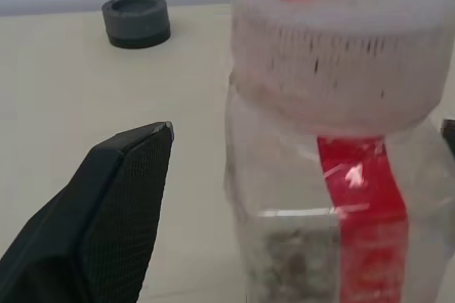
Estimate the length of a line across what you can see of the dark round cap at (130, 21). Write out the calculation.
Actual span ≈ 6.0 cm
Edge pixels: (105, 26), (167, 16)
Span in the image = √((167 − 105)² + (26 − 16)²) = 63 px
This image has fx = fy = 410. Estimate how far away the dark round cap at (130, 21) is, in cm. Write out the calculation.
Depth = focal length × actual span ÷ span in the image = 410 × 6.0 ÷ 63 = 39.0 cm
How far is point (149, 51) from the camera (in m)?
0.397
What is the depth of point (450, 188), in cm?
8.3
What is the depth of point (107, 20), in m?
0.391
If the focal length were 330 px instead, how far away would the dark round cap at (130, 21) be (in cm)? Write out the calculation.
Depth = focal length × actual span ÷ span in the image = 330 × 6.0 ÷ 63 = 31.4 cm
